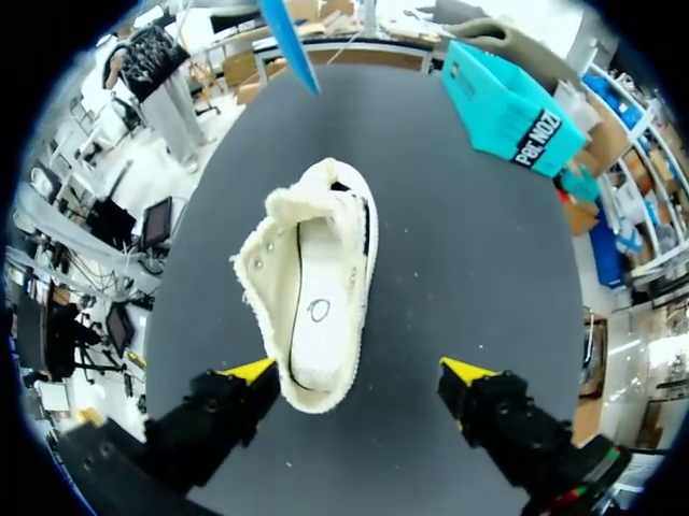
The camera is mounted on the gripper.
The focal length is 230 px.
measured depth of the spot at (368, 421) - 20.2 centimeters
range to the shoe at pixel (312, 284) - 22.2 centimeters
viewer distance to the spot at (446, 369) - 9.8 centimeters
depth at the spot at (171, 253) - 25.3 centimeters
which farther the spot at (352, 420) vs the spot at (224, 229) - The spot at (224, 229)
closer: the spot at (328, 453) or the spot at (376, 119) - The spot at (328, 453)
